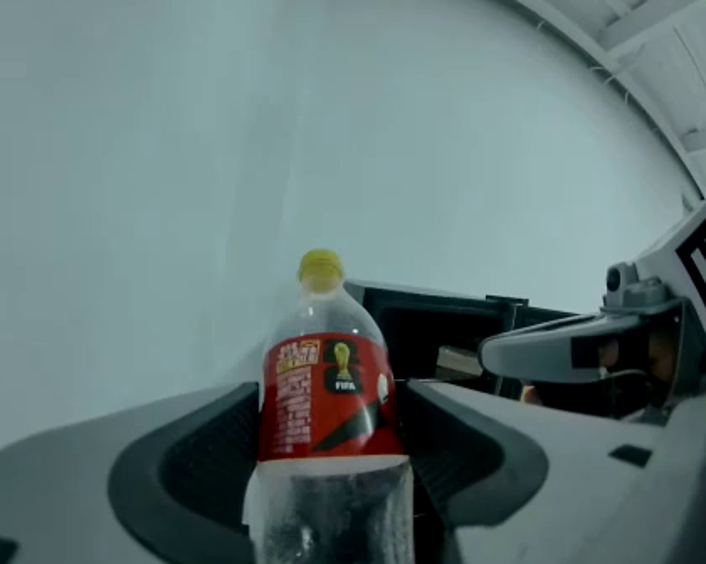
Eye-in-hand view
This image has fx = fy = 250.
sensor-to-spot at pixel (249, 118) distance (cm): 63.2
sensor-to-spot at pixel (526, 318) distance (cm): 49.9
sensor-to-spot at pixel (328, 494) distance (cm): 8.4
